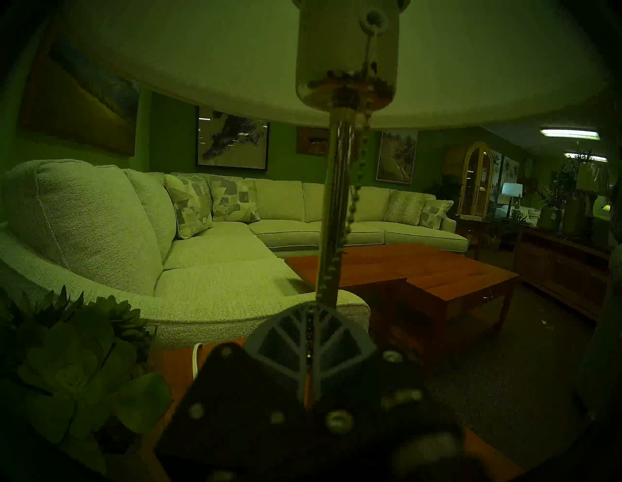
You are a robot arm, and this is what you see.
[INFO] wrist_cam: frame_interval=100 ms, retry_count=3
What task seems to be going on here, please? Gripping or approaching a lamp's pull chain
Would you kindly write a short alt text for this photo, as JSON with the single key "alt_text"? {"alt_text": "A gripper beneath a lampshade, with a pale sectional sofa and wooden tables in the background"}
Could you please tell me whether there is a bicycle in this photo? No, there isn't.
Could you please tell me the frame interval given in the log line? The frame interval is 100 ms.
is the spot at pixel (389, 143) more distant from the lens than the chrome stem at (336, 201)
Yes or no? Yes
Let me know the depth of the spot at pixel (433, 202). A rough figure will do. 9 feet
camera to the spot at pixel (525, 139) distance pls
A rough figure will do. 14 feet
